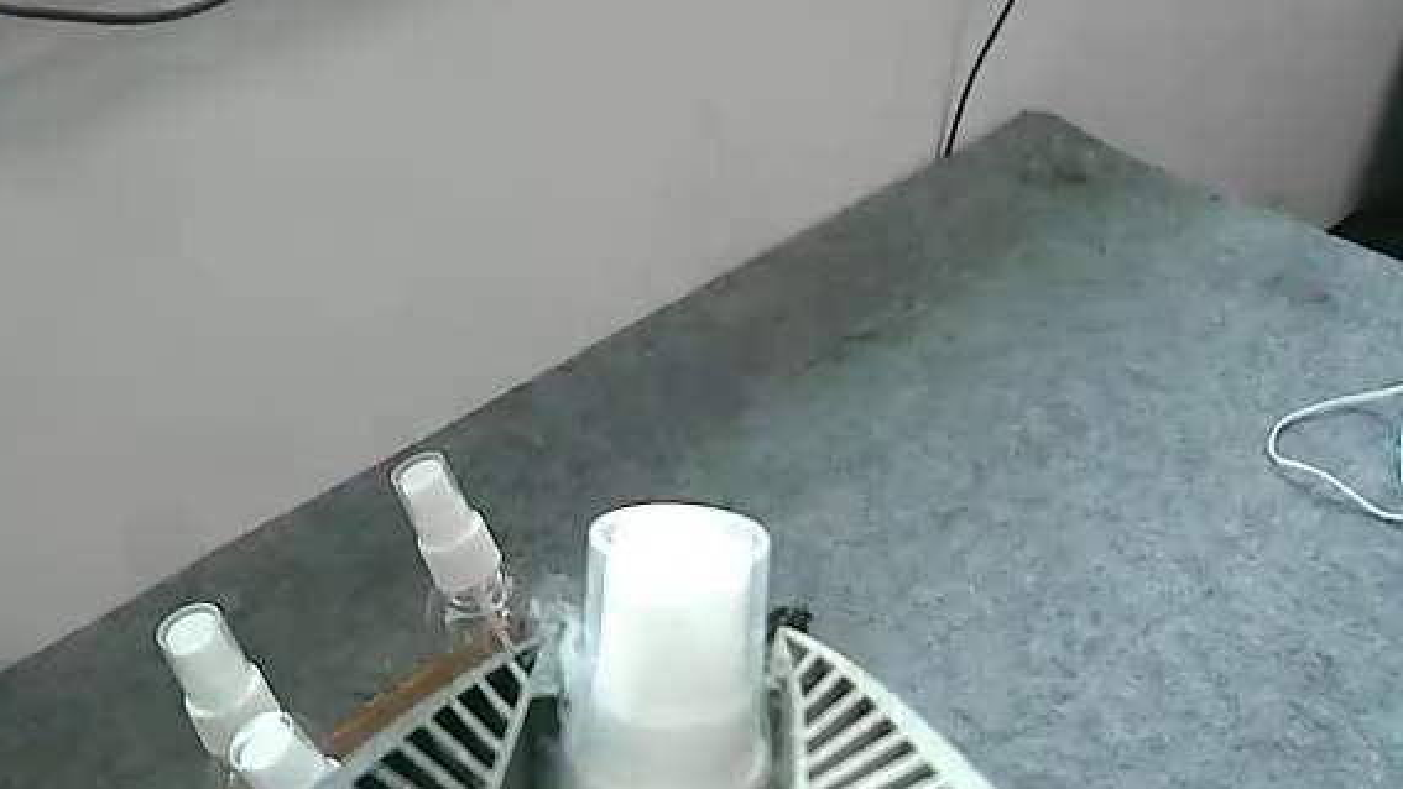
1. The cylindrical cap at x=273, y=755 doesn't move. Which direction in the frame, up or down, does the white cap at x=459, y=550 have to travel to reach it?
Down
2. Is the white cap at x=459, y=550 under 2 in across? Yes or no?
Yes
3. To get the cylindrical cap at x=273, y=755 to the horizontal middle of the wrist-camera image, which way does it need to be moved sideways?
Right
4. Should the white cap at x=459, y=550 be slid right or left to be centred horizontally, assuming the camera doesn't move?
Right
